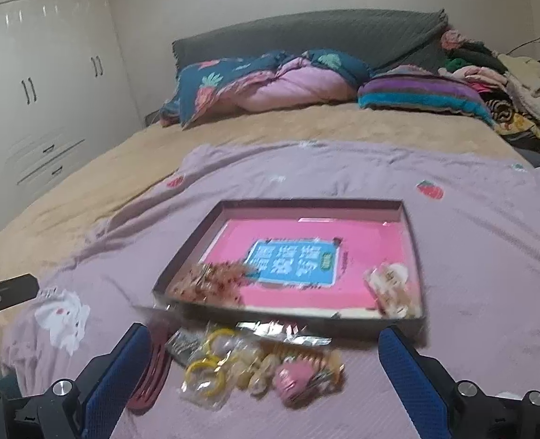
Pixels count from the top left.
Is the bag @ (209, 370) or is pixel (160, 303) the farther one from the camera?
Pixel (160, 303) is the more distant one.
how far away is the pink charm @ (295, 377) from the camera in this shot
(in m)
Roughly 0.216 metres from the viewpoint.
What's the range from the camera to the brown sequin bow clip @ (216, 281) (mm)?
Maybe 331 millimetres.
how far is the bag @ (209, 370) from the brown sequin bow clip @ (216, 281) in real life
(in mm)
Somewhere around 112 millimetres.
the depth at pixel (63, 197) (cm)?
About 90.5 centimetres from the camera.
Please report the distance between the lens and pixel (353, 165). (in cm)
It's roughly 62.2 centimetres from the lens.
